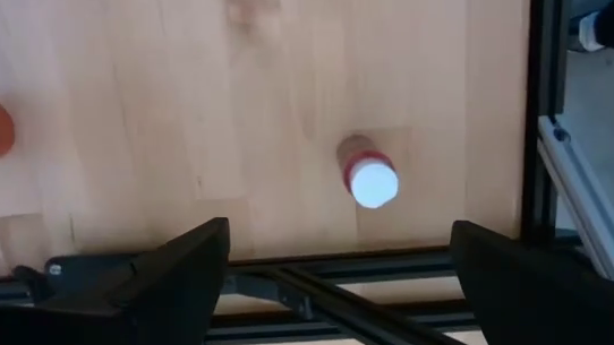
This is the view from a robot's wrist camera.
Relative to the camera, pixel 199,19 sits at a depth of 285 mm.
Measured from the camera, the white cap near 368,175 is 210 mm away.
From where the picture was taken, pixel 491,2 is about 279 mm away.
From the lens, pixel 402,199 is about 316 mm away.
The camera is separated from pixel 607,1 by 1024 mm.
